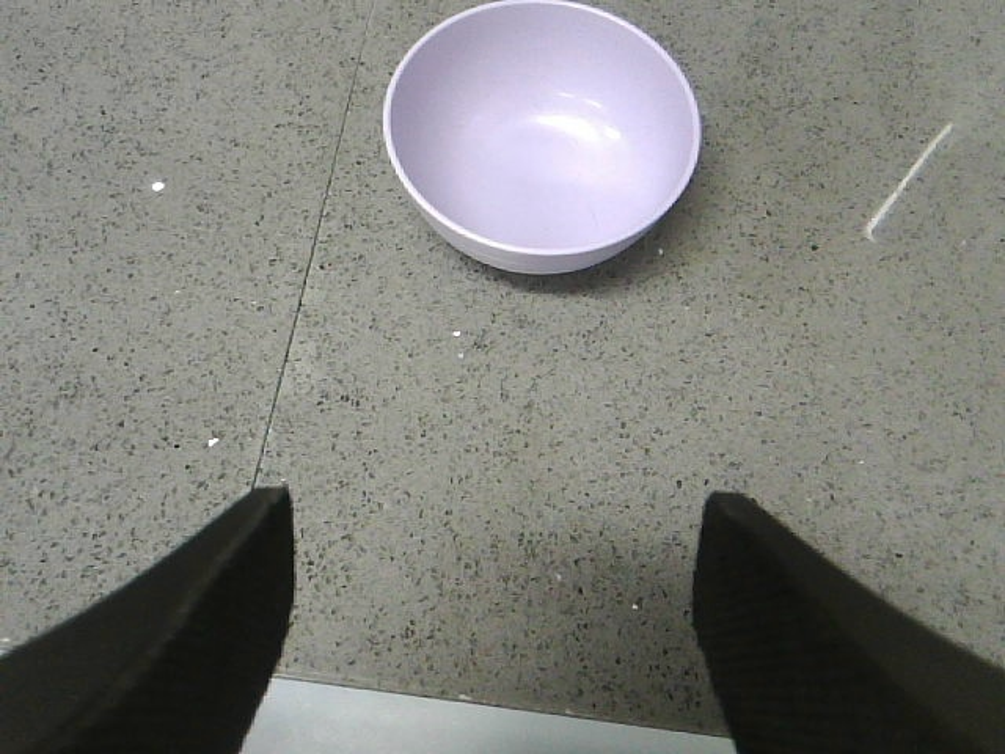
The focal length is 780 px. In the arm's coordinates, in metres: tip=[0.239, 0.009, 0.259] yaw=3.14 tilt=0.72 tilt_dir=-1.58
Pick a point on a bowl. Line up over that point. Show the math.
Bowl: at (542, 126)
Where the gripper would land: (484, 600)
Offset right in the picture ≈ 0.025 m
Offset up in the picture ≈ 0.222 m
Picture right, in the arm's axes = (cos(yaw), sin(yaw)) = (cos(3.14), sin(3.14)) = (-1.000, 0.002)
Picture up, in the arm's axes = (-sin(yaw), cos(yaw)) = (-0.002, -1.000)
Move = offset right * picture right + offset up * picture up = 0.025 * (-1.000, 0.002) + 0.222 * (-0.002, -1.000) = (-0.025, -0.222) m
Target = tip + move = (0.239, 0.009) + (-0.025, -0.222) = (0.214, -0.213) m
Distance to move = sqrt((-0.025)^2 + (-0.222)^2) = 0.223 m
Lined up before the move (within 0.02 m)? 0.223 >= 0.02, so no
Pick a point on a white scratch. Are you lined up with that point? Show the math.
White scratch: at (933, 145)
Where the gripper would land: (484, 600)
Offset right in the picture ≈ 0.229 m
Offset up in the picture ≈ 0.229 m
Picture right, in the arm's axes = (cos(yaw), sin(yaw)) = (cos(3.14), sin(3.14)) = (-1.000, 0.002)
Picture up, in the arm's axes = (-sin(yaw), cos(yaw)) = (-0.002, -1.000)
Move = offset right * picture right + offset up * picture up = 0.229 * (-1.000, 0.002) + 0.229 * (-0.002, -1.000) = (-0.229, -0.229) m
Target = tip + move = (0.239, 0.009) + (-0.229, -0.229) = (0.010, -0.220) m
Distance to move = sqrt((-0.229)^2 + (-0.229)^2) = 0.324 m
Lined up (within 0.02 m)? 0.324 >= 0.02, so no
